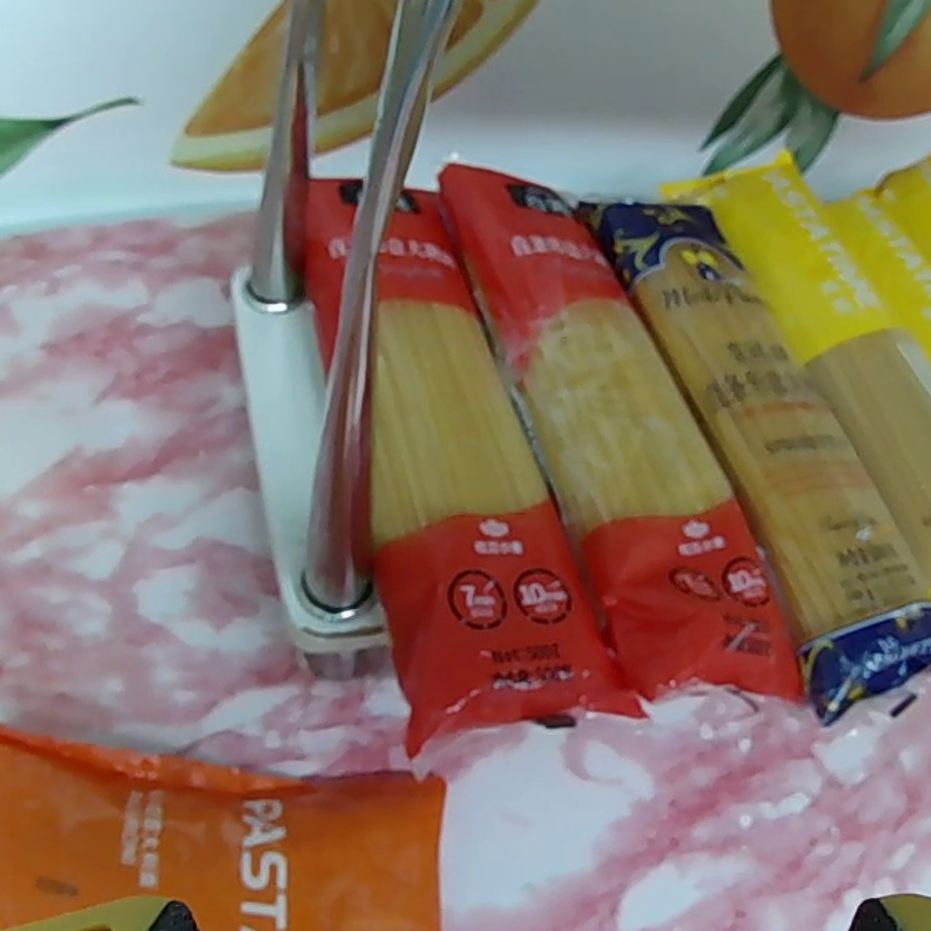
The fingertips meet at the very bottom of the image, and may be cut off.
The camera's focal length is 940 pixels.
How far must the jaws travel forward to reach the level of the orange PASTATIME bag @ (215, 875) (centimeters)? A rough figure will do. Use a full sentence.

Depth-wise, along the approach, the orange PASTATIME bag @ (215, 875) lies in front of the fingers by 14 centimeters.

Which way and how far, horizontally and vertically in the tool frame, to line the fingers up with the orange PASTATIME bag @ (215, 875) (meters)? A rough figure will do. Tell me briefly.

Move 0.09 meters to the left and 0.16 meters down.

